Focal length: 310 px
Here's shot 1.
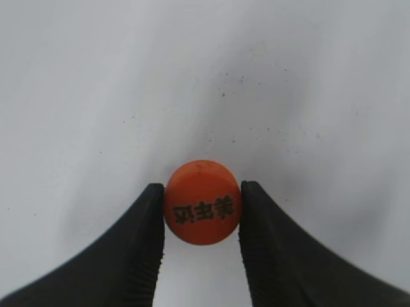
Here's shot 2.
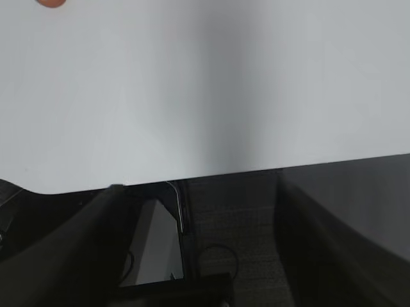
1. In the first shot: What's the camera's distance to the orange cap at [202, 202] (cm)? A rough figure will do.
Roughly 11 cm.
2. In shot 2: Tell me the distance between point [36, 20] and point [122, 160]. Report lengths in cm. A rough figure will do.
Roughly 14 cm.
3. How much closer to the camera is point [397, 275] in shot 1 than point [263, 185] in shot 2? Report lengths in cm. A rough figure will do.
95 cm.
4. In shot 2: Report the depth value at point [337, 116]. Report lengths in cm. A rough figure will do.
Roughly 30 cm.
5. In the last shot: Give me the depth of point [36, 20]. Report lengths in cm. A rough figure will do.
Roughly 28 cm.
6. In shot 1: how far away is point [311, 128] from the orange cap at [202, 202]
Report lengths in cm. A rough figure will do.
Roughly 7 cm.
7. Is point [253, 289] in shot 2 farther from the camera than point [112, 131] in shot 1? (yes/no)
Yes.
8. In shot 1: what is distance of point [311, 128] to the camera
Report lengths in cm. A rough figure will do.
Roughly 14 cm.
